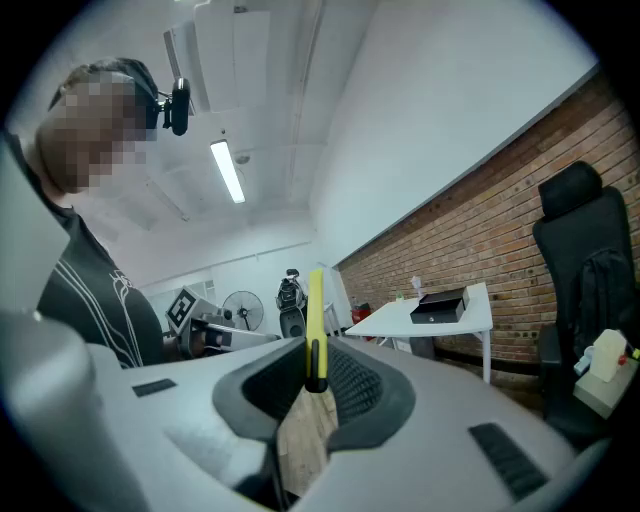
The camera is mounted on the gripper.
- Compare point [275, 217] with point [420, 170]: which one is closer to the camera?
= point [420, 170]
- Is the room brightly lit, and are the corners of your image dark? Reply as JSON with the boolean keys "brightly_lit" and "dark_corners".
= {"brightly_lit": true, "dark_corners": true}
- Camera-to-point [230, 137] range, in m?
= 1.42
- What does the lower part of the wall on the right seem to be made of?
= Brick
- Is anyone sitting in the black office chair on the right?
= No, nobody is sitting in the chair.
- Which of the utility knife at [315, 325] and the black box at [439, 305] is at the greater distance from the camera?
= black box
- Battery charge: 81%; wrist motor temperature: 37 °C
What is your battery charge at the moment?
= 81%
